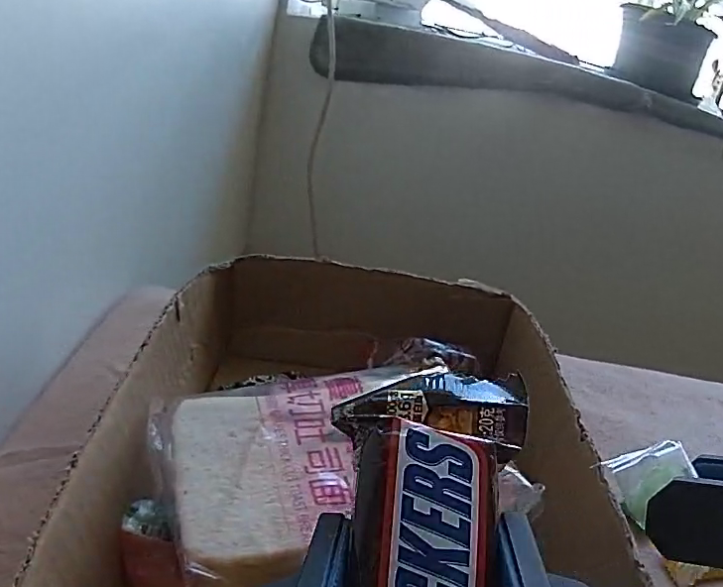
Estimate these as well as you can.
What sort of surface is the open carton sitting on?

A pinkish cloth-like surface

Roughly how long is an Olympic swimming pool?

50 metres

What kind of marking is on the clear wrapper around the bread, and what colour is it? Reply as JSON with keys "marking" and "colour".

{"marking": "printed lettering", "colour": "pink"}

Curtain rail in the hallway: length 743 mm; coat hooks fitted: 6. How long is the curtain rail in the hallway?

The curtain rail in the hallway is 743 mm long.

The point at (607, 376) — depth? No need to be exact.

39 cm

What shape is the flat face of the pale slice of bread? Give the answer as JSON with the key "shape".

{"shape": "square with rounded corners"}

